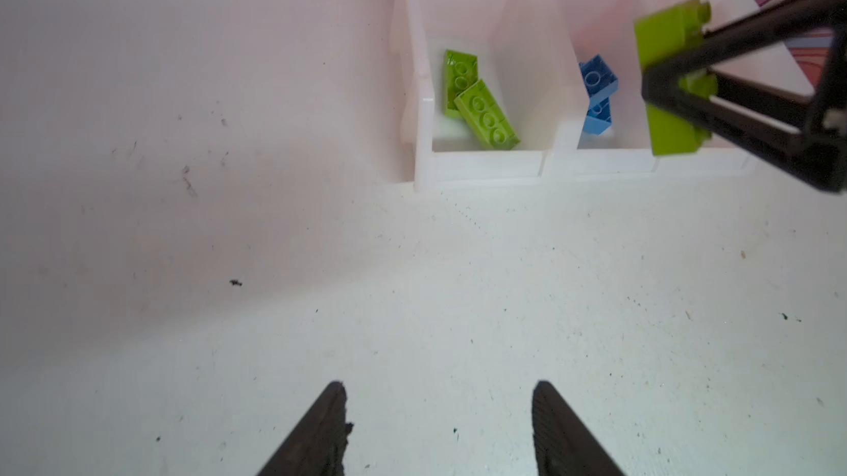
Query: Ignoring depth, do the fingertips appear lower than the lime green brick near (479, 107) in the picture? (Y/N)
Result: Y
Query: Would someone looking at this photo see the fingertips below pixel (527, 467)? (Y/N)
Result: N
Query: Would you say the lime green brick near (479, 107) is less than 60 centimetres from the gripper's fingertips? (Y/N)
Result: Y
